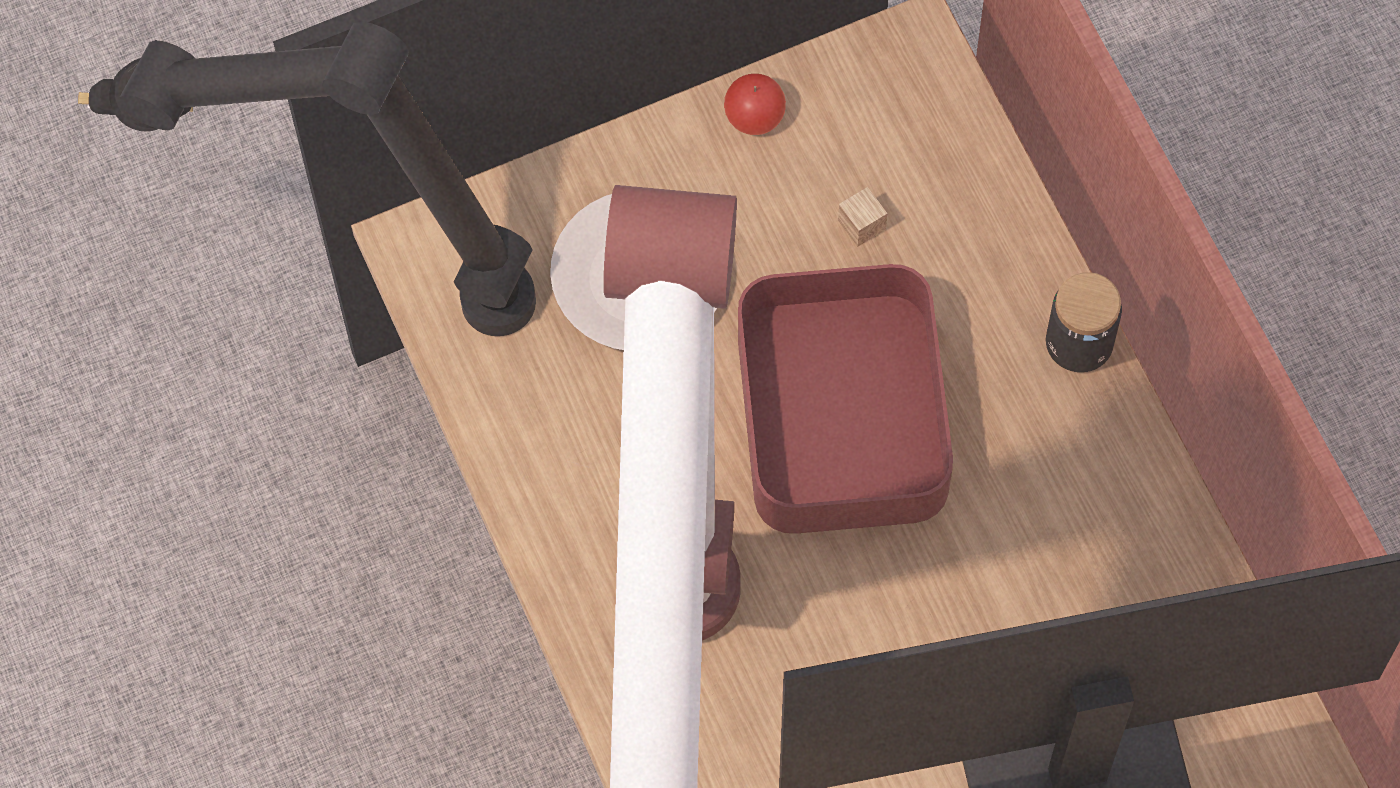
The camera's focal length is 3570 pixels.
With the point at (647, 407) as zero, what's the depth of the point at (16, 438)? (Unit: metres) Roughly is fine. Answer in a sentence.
Relative to the point at (647, 407), the point at (16, 438) is further back by 1.6 metres.
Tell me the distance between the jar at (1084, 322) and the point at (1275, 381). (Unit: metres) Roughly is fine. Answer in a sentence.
As the crow flies, the jar at (1084, 322) to the point at (1275, 381) is 0.2 metres.
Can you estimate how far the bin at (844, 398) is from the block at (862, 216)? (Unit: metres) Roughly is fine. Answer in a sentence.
The real-world distance between the block at (862, 216) and the bin at (844, 398) is approximately 0.2 metres.
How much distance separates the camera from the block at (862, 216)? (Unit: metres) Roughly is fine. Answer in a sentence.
The distance between the camera and the block at (862, 216) comes out to 3.8 metres.
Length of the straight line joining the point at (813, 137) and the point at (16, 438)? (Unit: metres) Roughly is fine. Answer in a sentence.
As the crow flies, the point at (813, 137) to the point at (16, 438) is 1.2 metres.
